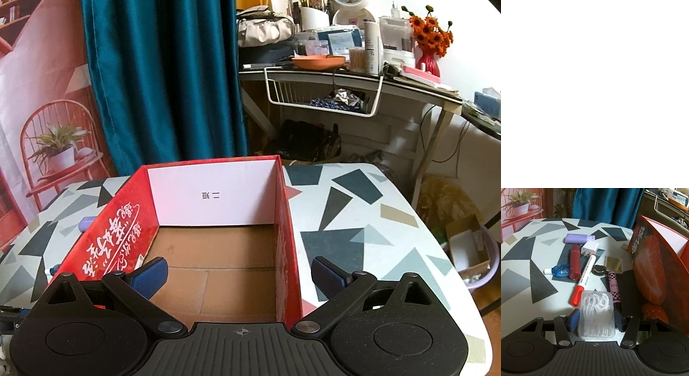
Operator: distance from camera to the blue correction-tape dispenser seen at (560, 270)?
[A] 12.9 cm
[B] 21.0 cm
Robot: B
Operator: Which is farther from the spot the photo was taken from, the point at (559, 204) or the white charger plug seen at (589, 248)?
[A] the point at (559, 204)
[B] the white charger plug seen at (589, 248)
Robot: A
Operator: What depth would a depth sensor at the camera report for the checked pink pen seen at (614, 288)?
[A] 47.9 cm
[B] 73.7 cm
[C] 31.1 cm
[D] 20.2 cm
Robot: D
